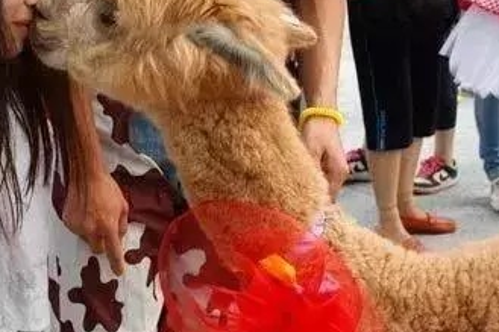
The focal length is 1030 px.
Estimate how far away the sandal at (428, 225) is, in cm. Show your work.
Endpoints: (403, 223), (456, 223)
Real size ≈ 21.4 cm
Size in pixels = 456 - 403 = 53 px
Depth = focal length × real size / size in pixels = 1030 × 21.4 / 53 = 415.9 cm
